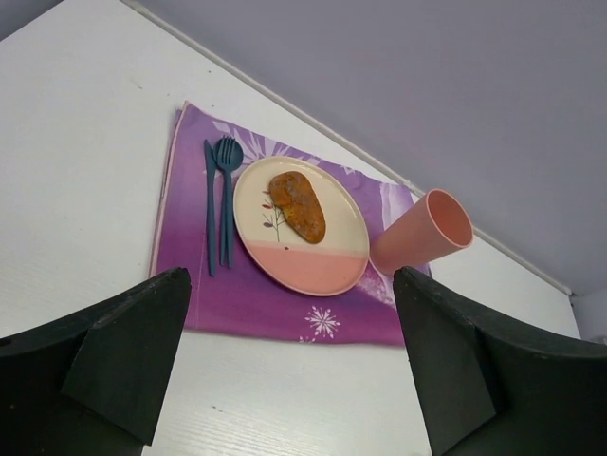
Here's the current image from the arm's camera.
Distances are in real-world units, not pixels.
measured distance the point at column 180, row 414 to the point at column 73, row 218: 8 inches
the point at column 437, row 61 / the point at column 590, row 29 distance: 7 inches
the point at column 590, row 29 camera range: 19 inches
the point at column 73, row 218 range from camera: 14 inches
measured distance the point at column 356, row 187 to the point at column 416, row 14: 10 inches
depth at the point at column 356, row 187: 23 inches
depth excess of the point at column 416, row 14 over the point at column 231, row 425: 6 inches
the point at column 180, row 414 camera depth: 13 inches
